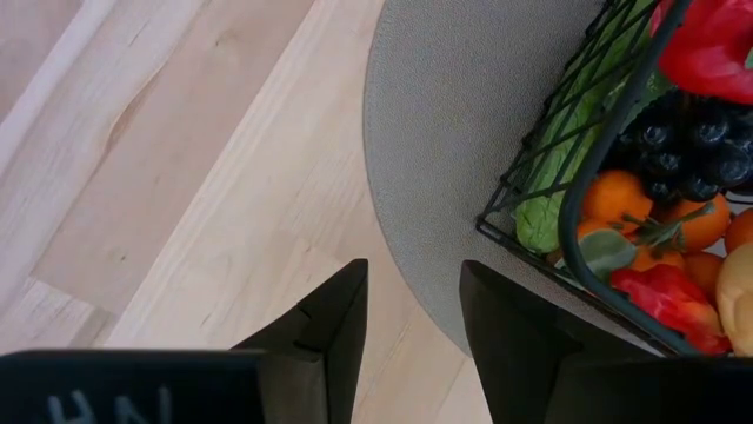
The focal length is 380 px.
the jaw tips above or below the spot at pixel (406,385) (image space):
above
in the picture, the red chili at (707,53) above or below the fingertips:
above
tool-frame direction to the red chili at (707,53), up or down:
up
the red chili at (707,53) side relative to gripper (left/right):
right
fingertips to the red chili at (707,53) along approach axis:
6.3 centimeters
